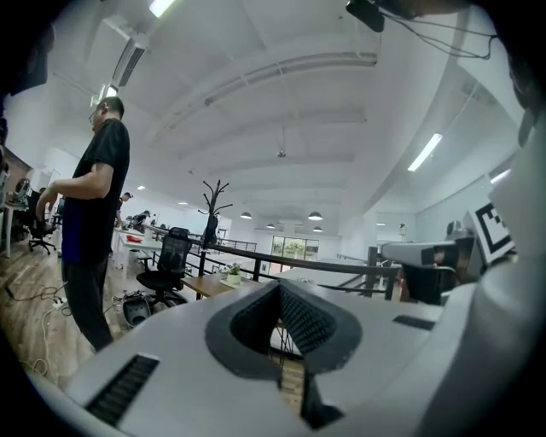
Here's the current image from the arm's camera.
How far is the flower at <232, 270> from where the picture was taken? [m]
Roughly 1.08 meters from the viewpoint.
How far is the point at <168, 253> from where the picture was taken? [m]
Roughly 1.58 meters from the viewpoint.
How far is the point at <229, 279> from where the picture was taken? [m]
Roughly 1.05 meters from the viewpoint.
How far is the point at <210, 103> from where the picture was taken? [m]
Roughly 1.78 meters from the viewpoint.
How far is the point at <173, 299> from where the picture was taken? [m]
Roughly 1.41 meters from the viewpoint.
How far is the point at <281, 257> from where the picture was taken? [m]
Roughly 1.35 meters from the viewpoint.
